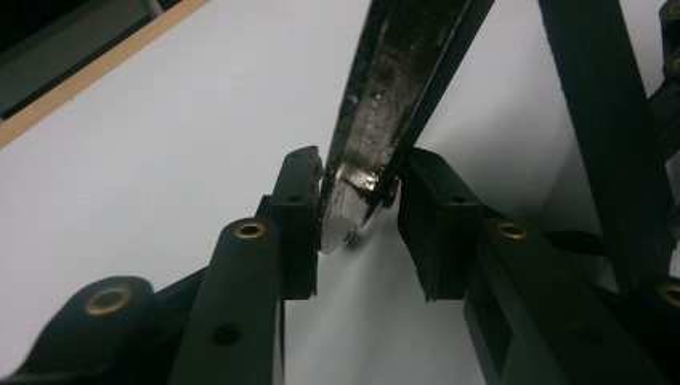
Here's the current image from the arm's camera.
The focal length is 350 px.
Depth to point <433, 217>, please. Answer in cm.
Approximately 8.1cm.

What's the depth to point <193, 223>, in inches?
That's 7.2in.

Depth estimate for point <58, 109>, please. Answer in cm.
It's about 29.6cm away.

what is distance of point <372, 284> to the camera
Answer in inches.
Around 5.7in.

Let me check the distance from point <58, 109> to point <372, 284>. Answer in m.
0.316m

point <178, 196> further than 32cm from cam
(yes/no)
No

